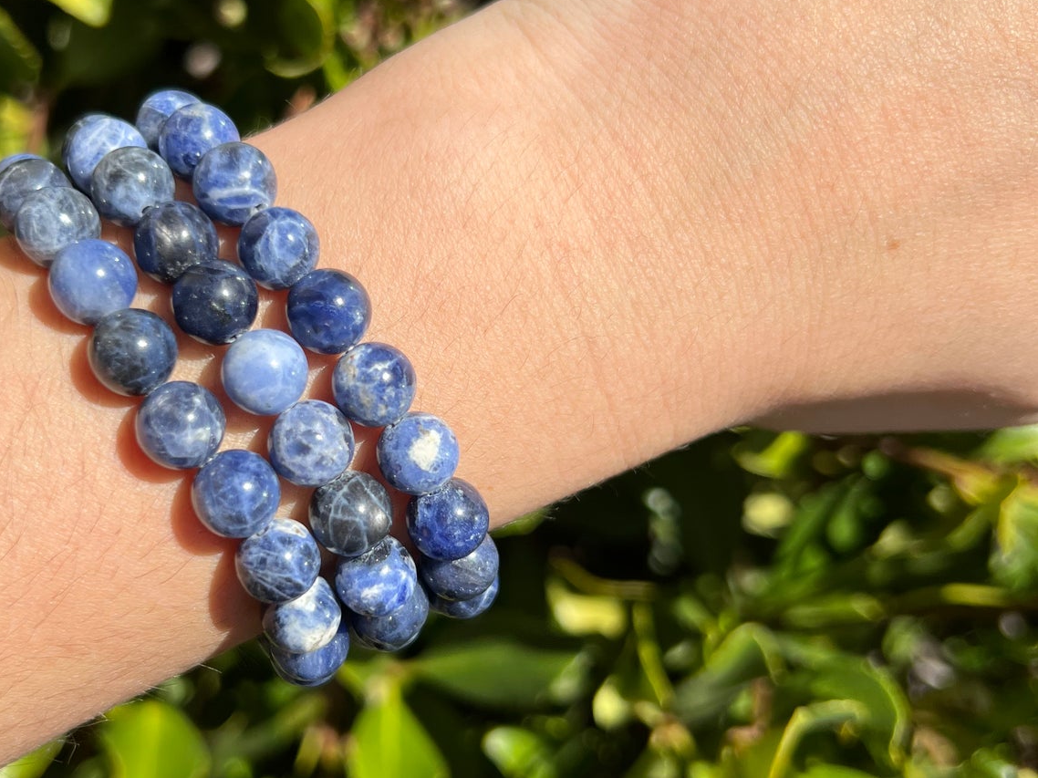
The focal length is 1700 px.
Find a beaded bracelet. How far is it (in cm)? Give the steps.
Pixel: (255, 378)
Endpoints: (81, 119), (419, 631)
Span in pixels = sqrt((419 - 81)^2 + (631 - 119)^2) = 614 px
Physical span ≈ 6.2 cm
Distance from the camera = focal length * physical span / span in pixels = 1700 * 6.2 / 614 = 17.2 cm
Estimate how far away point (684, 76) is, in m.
0.188
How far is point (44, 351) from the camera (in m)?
0.175
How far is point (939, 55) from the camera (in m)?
0.185
